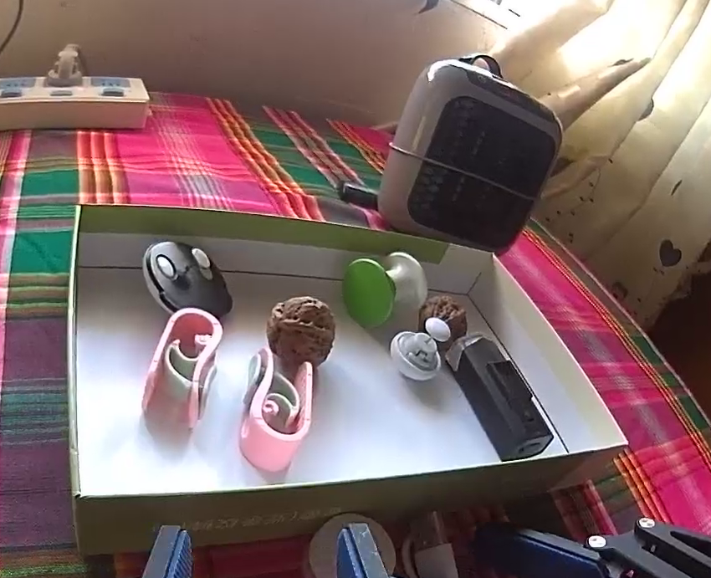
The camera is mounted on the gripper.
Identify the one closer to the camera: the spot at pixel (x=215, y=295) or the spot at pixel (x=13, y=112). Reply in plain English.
The spot at pixel (x=215, y=295) is the nearer one.
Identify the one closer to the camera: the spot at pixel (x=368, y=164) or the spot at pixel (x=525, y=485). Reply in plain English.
The spot at pixel (x=525, y=485) is the nearer one.
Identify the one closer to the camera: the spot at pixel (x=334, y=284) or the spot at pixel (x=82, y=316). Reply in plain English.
The spot at pixel (x=82, y=316) is the nearer one.
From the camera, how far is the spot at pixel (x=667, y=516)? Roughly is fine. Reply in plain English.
25 cm.
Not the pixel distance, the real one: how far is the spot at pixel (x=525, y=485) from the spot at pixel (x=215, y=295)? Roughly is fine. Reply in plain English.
Roughly 16 cm.
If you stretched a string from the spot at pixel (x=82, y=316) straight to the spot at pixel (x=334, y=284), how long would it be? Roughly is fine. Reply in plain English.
It's about 13 cm.
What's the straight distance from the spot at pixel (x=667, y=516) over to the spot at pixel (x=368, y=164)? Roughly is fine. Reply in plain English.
Approximately 38 cm.
